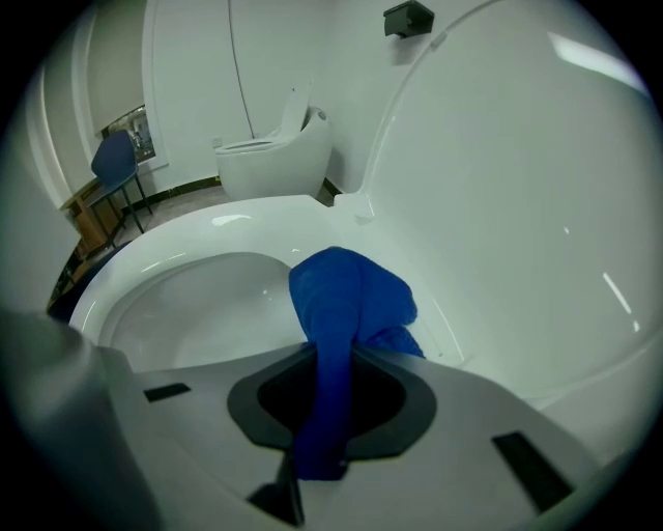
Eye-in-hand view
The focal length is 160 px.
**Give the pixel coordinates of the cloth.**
column 352, row 295

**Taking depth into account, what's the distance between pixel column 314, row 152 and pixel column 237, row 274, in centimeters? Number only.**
79.8

